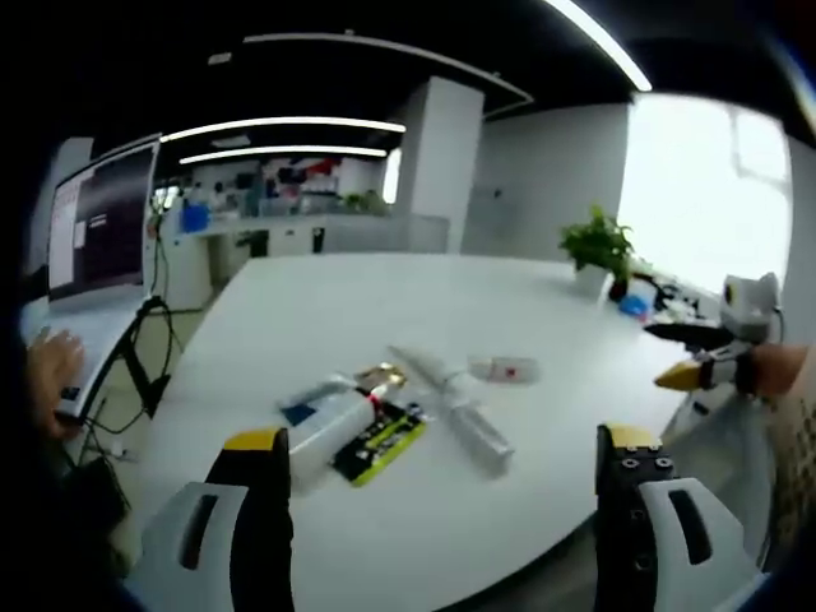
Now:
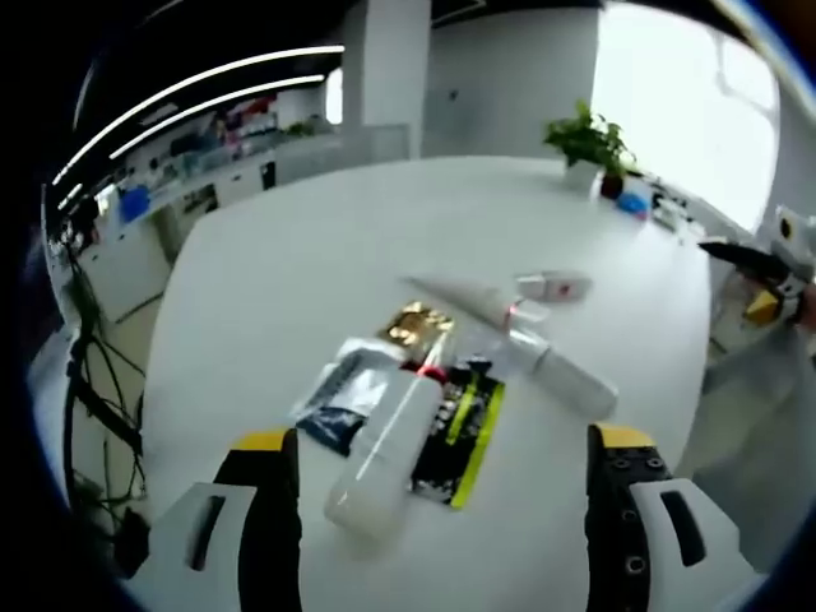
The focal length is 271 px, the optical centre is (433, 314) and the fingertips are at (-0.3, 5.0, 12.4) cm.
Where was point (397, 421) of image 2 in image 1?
[340, 421]
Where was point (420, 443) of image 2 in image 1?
[349, 439]
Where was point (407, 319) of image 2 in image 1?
[378, 371]
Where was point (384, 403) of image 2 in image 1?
[334, 404]
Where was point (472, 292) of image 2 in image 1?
[427, 361]
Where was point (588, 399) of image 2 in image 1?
[483, 448]
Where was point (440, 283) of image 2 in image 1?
[409, 352]
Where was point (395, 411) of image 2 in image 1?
[342, 414]
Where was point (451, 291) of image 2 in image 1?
[415, 358]
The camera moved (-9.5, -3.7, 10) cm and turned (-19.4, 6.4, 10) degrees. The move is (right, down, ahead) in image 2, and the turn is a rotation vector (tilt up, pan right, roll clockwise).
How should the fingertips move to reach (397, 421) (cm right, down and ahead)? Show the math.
In image 1: (340, 421)
Lens distortion: too large to triangulate
Depth by eye ≈ 16.6 cm
Right of the camera ≈ -2.4 cm
Down from the camera ≈ 7.0 cm
Offset = (right, down, depth) - fingertips = (-2.4, 7.0, 16.6) - (-0.3, 5.0, 12.4) = (-2.1, 2.0, 4.2) cm
Would the fingertips close on that exact spot? no
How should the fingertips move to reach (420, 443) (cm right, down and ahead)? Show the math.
In image 1: (349, 439)
Lens distortion: too large to triangulate
Depth by eye ≈ 16.6 cm
Right of the camera ≈ -0.9 cm
Down from the camera ≈ 8.6 cm
Offset = (right, down, depth) - fingertips = (-0.9, 8.6, 16.6) - (-0.3, 5.0, 12.4) = (-0.6, 3.6, 4.2) cm
Would the fingertips close on that exact spot? no
